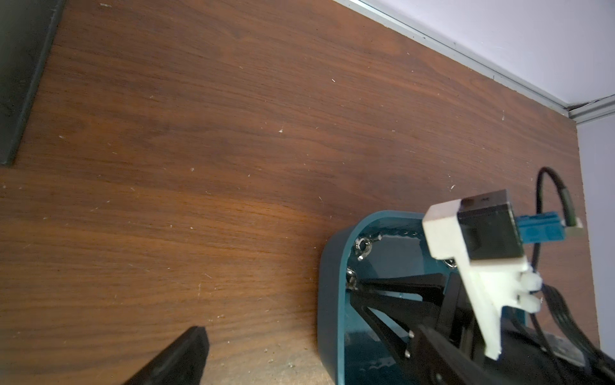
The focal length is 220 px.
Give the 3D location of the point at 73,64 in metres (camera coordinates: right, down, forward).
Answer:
(-0.181, -0.106, 0.167)

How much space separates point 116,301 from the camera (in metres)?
0.162

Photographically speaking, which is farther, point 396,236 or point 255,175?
point 396,236

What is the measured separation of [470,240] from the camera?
12.8cm

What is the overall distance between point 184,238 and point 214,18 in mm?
202

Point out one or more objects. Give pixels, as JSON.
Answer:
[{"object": "box wall", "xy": [332, 299]}]

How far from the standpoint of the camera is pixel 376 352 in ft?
0.773

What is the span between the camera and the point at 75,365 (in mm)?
149

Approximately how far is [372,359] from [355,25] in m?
0.382

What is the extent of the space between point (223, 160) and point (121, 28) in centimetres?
12.8

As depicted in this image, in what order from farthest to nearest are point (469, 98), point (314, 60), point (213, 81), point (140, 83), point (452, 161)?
point (469, 98) > point (452, 161) > point (314, 60) > point (213, 81) > point (140, 83)

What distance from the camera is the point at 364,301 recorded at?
0.198 meters

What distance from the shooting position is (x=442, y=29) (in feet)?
1.163

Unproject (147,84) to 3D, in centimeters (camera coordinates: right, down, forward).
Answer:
(-13.7, -10.0, 18.5)

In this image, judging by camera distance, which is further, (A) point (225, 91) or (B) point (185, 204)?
(A) point (225, 91)

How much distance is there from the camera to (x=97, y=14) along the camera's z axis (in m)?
0.177

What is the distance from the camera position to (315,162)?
9.38 inches

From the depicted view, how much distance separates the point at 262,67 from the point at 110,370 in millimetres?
276
